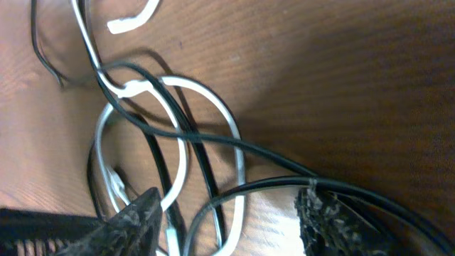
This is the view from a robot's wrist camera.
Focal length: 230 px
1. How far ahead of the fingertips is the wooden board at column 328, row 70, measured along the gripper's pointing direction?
Roughly 1.6 centimetres ahead of the tips.
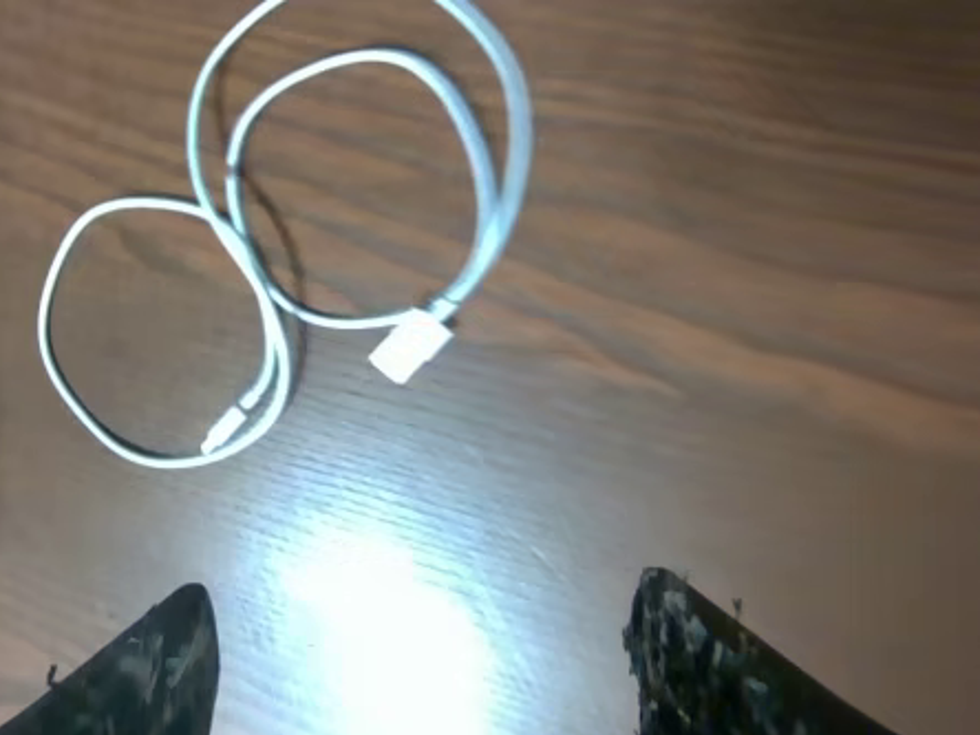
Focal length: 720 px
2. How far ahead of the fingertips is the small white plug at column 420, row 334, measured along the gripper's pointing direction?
Roughly 16.5 centimetres ahead of the tips.
